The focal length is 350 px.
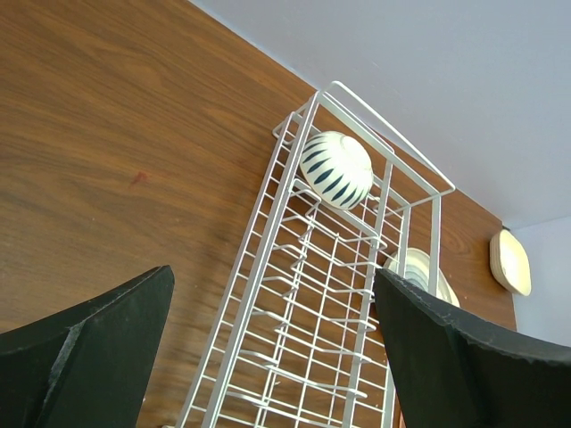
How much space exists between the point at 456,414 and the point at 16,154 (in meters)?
0.396

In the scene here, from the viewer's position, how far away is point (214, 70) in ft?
1.605

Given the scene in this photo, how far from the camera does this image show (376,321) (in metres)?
0.525

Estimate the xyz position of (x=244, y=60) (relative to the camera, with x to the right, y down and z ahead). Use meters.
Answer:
(-0.072, -0.239, 0.528)

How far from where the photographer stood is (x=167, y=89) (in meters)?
0.436

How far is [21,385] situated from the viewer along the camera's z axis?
65 mm

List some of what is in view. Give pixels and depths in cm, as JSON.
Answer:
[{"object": "dish rack", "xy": [311, 293], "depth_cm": 47.5}, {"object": "bowl", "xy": [335, 167], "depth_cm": 42.1}]

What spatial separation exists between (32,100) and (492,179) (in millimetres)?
835

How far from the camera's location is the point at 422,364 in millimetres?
95

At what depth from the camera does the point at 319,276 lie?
49.3 cm

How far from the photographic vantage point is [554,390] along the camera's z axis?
49mm

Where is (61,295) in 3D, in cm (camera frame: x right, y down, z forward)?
(-20.8, 7.1, 31.1)

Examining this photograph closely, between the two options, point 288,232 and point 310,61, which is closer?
point 288,232

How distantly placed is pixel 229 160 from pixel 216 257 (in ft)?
0.433

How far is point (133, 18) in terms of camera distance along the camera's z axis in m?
0.437

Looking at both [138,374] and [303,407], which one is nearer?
[138,374]

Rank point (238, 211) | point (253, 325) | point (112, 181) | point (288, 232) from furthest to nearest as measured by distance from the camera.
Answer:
point (288, 232) → point (238, 211) → point (253, 325) → point (112, 181)

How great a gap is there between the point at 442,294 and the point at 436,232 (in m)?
0.176
